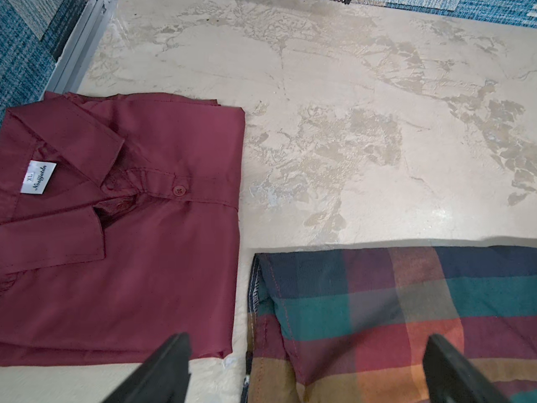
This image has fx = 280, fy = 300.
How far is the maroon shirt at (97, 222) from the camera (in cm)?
26.1
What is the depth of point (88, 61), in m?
0.384
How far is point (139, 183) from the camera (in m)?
0.283
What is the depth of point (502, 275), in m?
0.295
